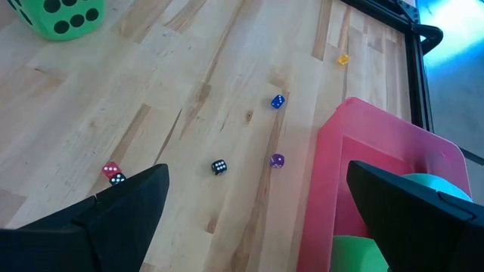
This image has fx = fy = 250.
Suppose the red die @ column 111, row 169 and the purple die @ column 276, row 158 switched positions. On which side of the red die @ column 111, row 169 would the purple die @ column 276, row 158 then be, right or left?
Left
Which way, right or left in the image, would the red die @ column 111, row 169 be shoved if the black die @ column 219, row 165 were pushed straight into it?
Left
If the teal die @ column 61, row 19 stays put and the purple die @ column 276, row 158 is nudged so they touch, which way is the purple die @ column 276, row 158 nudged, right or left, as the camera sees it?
Left
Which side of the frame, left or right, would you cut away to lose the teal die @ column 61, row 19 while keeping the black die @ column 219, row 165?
Left
